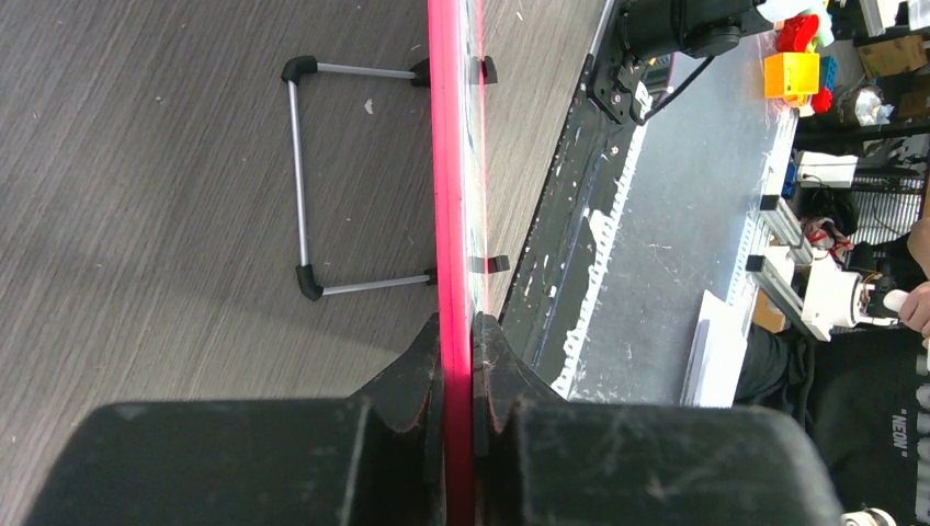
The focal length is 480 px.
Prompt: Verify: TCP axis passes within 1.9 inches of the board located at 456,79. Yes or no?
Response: no

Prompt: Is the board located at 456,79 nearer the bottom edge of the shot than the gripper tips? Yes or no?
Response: no

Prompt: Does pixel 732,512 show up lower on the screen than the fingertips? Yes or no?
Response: yes

